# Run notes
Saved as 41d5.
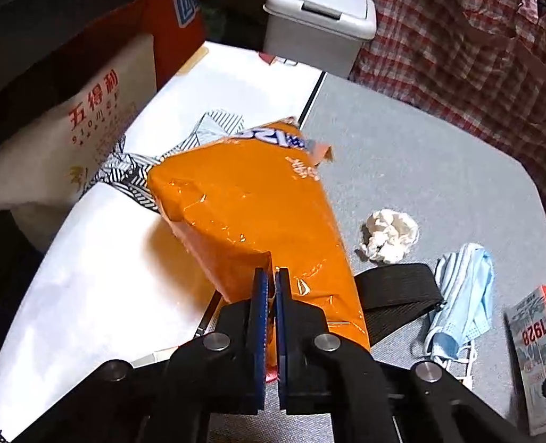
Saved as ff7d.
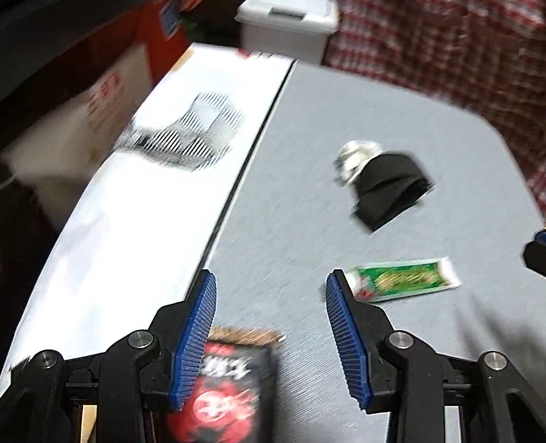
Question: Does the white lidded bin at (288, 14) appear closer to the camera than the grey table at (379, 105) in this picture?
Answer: no

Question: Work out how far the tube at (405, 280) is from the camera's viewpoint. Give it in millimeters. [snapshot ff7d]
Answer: 228 millimeters

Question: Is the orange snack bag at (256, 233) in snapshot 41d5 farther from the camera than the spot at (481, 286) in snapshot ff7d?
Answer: no

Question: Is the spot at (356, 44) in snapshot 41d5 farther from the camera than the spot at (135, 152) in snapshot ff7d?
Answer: yes

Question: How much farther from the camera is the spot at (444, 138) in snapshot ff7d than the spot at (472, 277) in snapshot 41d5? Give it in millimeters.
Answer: 158 millimeters

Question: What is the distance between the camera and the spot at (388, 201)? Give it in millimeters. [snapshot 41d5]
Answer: 275 millimeters

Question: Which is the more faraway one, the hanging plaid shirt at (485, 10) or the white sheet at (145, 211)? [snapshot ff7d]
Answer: the hanging plaid shirt

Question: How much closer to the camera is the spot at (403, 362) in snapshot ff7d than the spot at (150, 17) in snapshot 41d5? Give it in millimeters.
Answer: 250 millimeters

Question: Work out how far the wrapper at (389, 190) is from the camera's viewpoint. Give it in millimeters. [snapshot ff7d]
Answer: 249 millimeters

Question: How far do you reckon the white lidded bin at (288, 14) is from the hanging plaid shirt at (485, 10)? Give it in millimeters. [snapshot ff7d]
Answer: 481 millimeters

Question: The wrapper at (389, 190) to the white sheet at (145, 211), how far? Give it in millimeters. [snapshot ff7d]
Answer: 191 millimeters

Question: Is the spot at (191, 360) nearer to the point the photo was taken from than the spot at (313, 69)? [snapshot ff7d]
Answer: yes

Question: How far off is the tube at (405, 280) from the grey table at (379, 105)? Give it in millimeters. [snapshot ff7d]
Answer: 259 millimeters

